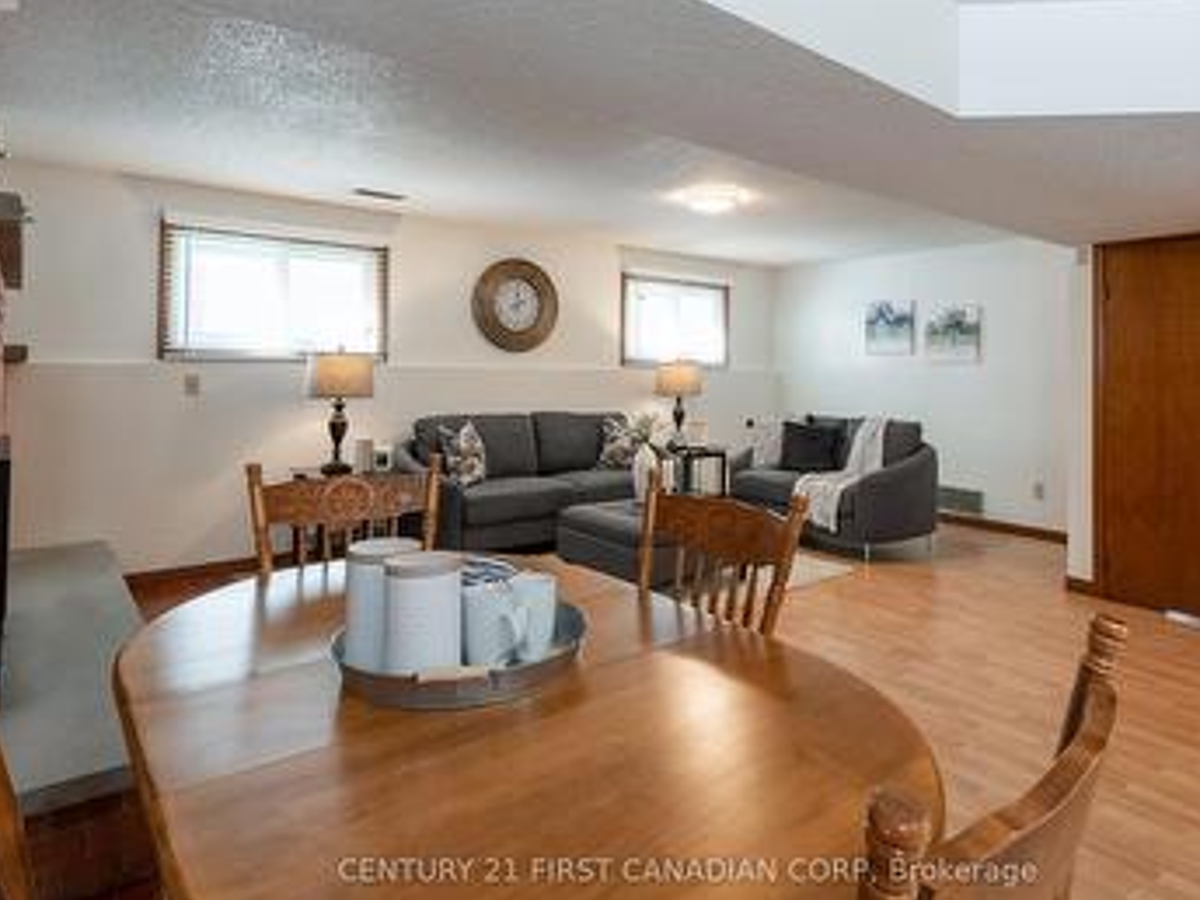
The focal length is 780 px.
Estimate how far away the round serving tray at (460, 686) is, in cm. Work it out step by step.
Edge pixels: (340, 675), (584, 640)
True size ≈ 34.5 cm
Apparent size = sqrt((584 - 340)^2 + (675 - 640)^2) = 246 px
Depth = focal length * true size / apparent size = 780 * 34.5 / 246 = 109.4 cm
